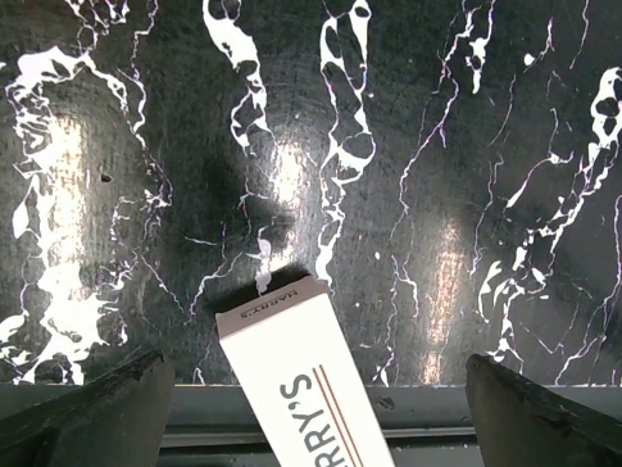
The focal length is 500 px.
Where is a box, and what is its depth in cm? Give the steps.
Pixel: (282, 340)
Endpoints: (271, 445), (369, 403)
Span in pixels = sqrt((369 - 271)^2 + (445 - 403)^2) = 107 px
Real span: about 5.6 cm
Depth = focal length * real span / span in pixels = 500 * 5.6 / 107 = 26.2 cm
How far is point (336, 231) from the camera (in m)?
0.27
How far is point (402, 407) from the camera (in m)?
0.34
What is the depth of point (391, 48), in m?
0.25
